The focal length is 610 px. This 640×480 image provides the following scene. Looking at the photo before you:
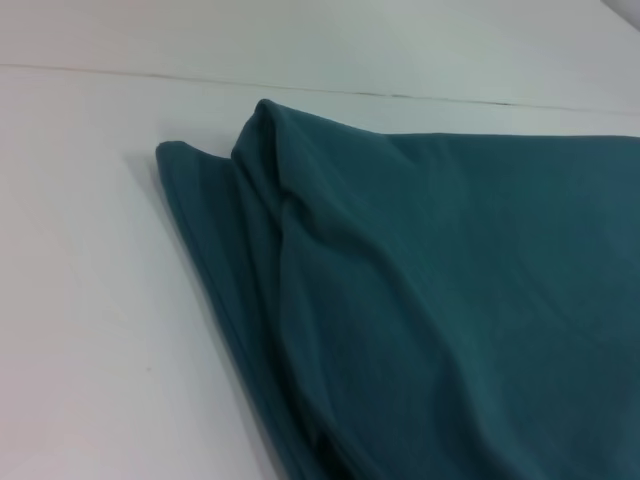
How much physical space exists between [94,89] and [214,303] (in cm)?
14.7

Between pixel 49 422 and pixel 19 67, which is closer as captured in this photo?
pixel 49 422

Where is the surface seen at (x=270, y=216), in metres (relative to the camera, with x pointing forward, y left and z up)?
(0.264, 0.019, 0.012)

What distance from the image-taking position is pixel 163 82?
340 mm

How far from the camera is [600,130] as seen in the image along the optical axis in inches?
21.03

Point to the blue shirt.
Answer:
(420, 301)

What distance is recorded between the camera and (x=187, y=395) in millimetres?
213

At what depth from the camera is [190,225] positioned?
0.849 feet

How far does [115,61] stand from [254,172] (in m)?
0.125

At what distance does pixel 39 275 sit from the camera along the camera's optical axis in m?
0.225

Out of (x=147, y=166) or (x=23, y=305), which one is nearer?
(x=23, y=305)

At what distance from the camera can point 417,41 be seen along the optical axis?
0.523 meters

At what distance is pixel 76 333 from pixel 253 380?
0.064 m

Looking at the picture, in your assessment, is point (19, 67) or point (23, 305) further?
point (19, 67)

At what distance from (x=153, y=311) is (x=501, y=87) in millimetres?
398

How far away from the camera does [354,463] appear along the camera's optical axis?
0.196 m

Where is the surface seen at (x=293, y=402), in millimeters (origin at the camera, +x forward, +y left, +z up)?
(214, 7, -56)

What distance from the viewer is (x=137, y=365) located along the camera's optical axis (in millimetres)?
214
